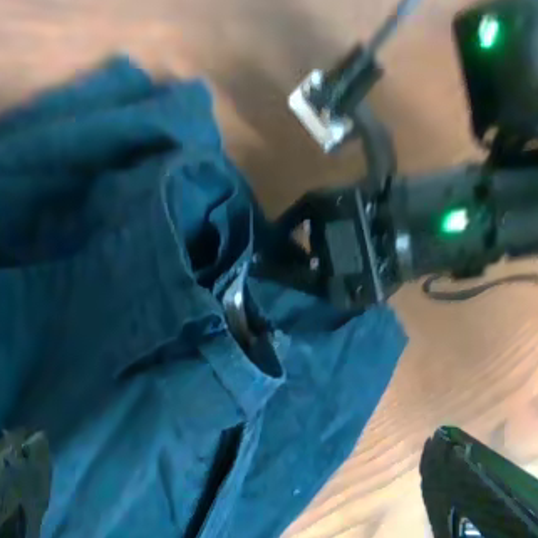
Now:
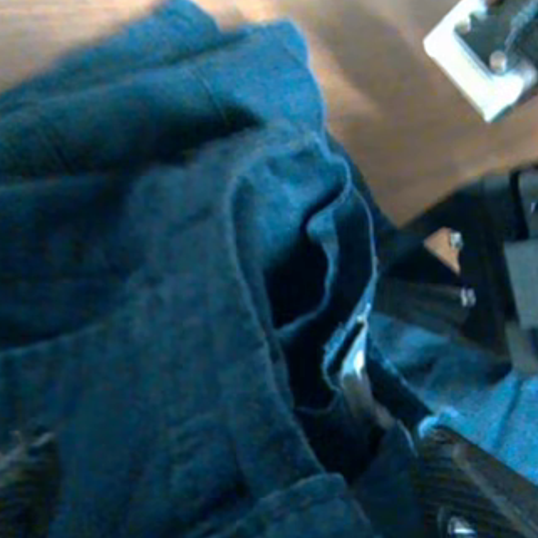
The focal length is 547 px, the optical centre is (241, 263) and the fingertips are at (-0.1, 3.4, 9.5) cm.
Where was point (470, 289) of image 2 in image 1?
[315, 260]
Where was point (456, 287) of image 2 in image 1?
[301, 258]
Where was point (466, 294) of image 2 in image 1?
[313, 263]
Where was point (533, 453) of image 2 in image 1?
[360, 378]
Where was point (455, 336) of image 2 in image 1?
[301, 291]
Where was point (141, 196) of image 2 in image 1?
[101, 188]
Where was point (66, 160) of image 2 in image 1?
[51, 163]
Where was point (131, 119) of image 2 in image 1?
[95, 140]
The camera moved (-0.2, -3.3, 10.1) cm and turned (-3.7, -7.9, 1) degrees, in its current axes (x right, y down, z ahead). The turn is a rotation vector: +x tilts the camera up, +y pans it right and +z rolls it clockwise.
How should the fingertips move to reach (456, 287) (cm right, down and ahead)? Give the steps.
Match in image 1: (301, 258)
Lens distortion: small
With the camera's turn undone = (301, 258) rotated by (3.7, 7.9, -1) degrees = (379, 220)
Disparity in x = 379 − 456 = -77 px
Pixels from centre = 379 − 241 = 138 px
Depth = (focal length × move right − pixels from centre × move ahead) / disparity = (547 × (-0.2) − 138 × 10.1) / (-77) = (-109.4 − 1393.8) / (-77) = -1503.2 / (-77) = 19.5 cm
Right of the camera = (x − centre x) × depth / focal length = (456 − 241) × 19.5 / 547 = 7.7 cm
Down from the camera = (y − centre y) × depth / focal length = (287 − 263) × 19.5 / 547 = 0.9 cm
From the fingertips = (right, down, depth) − fingertips = (7.7, 0.9, 19.5) − (-0.1, 3.4, 9.5) = (7.8, -2.5, 10.0) cm
If I closed now, would that point be between the fingertips? no
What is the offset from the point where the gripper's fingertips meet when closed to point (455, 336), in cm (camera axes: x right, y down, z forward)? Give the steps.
Match in image 1: (301, 291)
Lens distortion: small
With the camera's turn undone = (301, 291) rotated by (3.7, 7.9, -1) degrees = (379, 254)
Disparity in y = 254 − 336 = -82 px
Pixels from centre = 254 − 263 = -9 px
Depth = (focal length × move down − pixels from centre × move ahead) / disparity = (547 × (-3.3) − (-9) × 10.1) / (-82) = (-1805.1 − (-90.9)) / (-82) = -1714.2 / (-82) = 20.9 cm
Right of the camera = (x − centre x) × depth / focal length = (455 − 241) × 20.9 / 547 = 8.2 cm
Down from the camera = (y − centre y) × depth / focal length = (336 − 263) × 20.9 / 547 = 2.8 cm
From the fingertips = (right, down, depth) − fingertips = (8.2, 2.8, 20.9) − (-0.1, 3.4, 9.5) = (8.3, -0.6, 11.4) cm
If I closed now, would that point be between the fingertips? no
